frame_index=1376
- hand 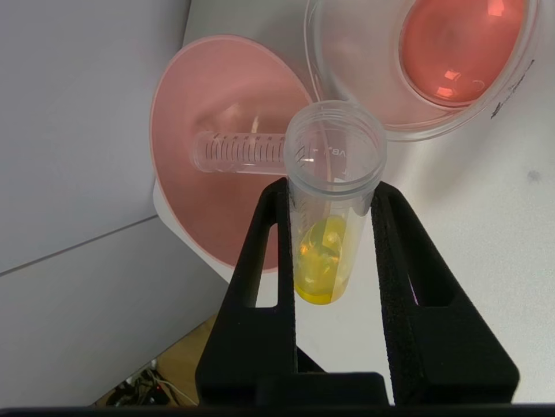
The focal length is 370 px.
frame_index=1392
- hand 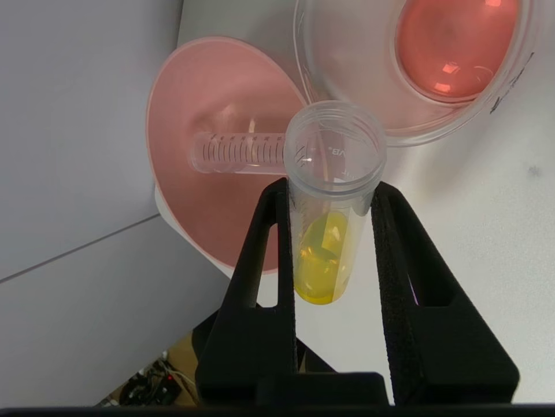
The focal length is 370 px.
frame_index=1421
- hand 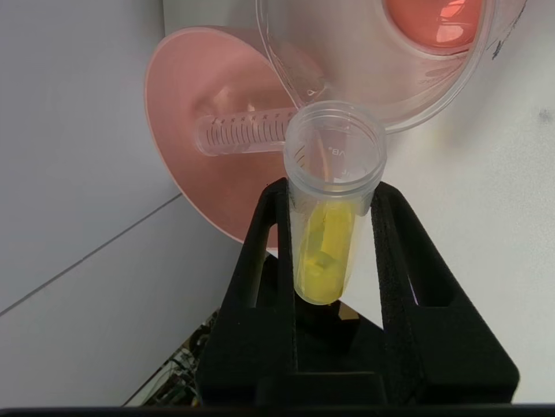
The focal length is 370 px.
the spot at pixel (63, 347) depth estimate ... 17 inches.
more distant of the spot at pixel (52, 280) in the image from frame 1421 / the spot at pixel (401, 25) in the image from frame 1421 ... The spot at pixel (52, 280) in the image from frame 1421.
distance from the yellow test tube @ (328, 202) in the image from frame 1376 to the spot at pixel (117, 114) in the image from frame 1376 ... 11 inches.
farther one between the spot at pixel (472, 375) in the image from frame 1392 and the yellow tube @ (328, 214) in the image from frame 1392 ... The yellow tube @ (328, 214) in the image from frame 1392.
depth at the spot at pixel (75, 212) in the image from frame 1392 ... 14 inches.
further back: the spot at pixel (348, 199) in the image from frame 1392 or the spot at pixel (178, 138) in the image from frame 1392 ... The spot at pixel (178, 138) in the image from frame 1392.
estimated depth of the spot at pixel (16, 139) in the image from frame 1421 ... 11 inches.
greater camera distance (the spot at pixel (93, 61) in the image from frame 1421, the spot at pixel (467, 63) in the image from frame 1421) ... The spot at pixel (93, 61) in the image from frame 1421.
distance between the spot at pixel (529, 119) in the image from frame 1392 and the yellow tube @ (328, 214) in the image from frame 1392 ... 6 inches.
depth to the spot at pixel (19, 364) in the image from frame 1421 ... 15 inches.
